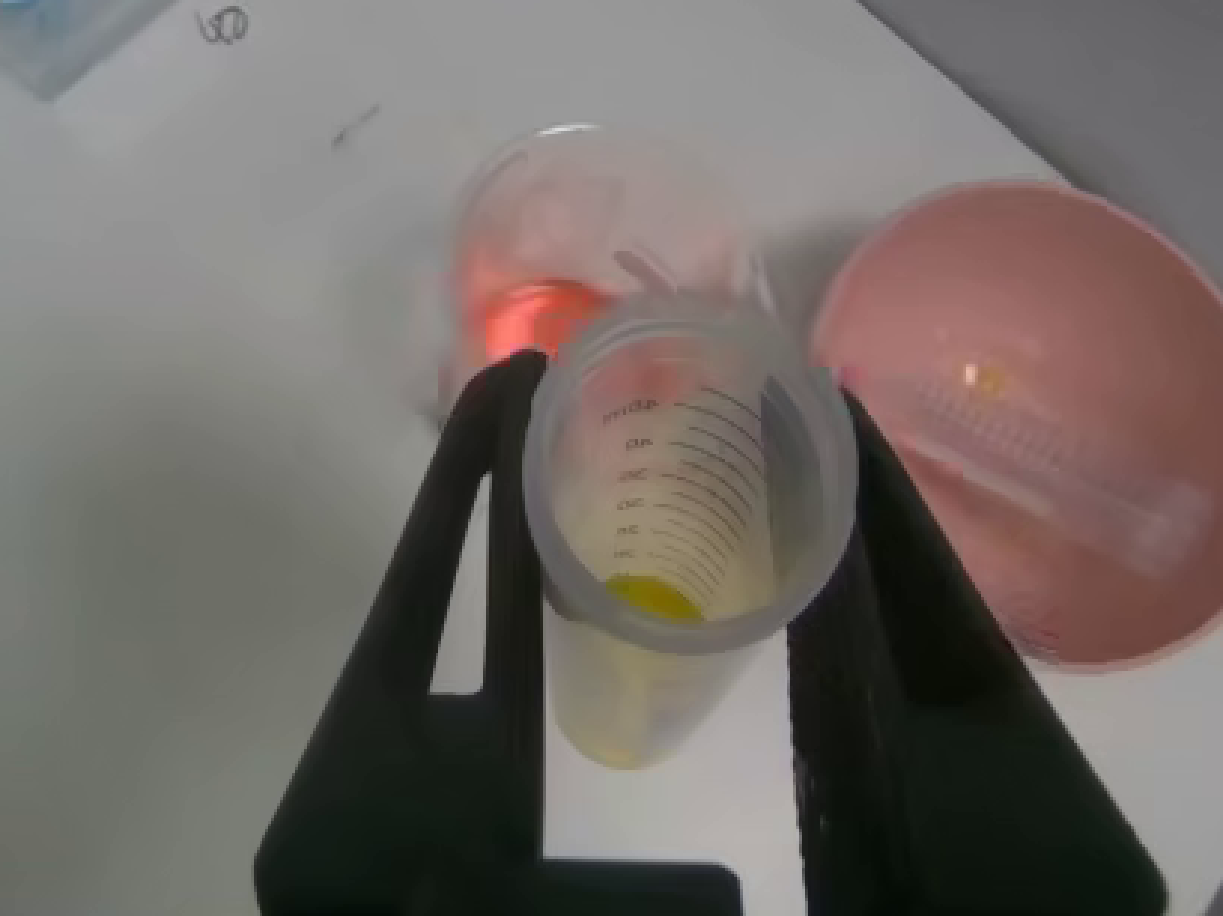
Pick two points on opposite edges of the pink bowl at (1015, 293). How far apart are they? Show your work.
Physical size ~ 14.6 cm
Edges: (930, 199), (1220, 615)
Size in pixels = sqrt((1220 - 930)**2 + (615 - 199)**2) = 507 px
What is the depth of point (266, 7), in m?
0.361
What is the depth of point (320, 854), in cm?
6.6
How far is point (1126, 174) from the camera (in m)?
0.371
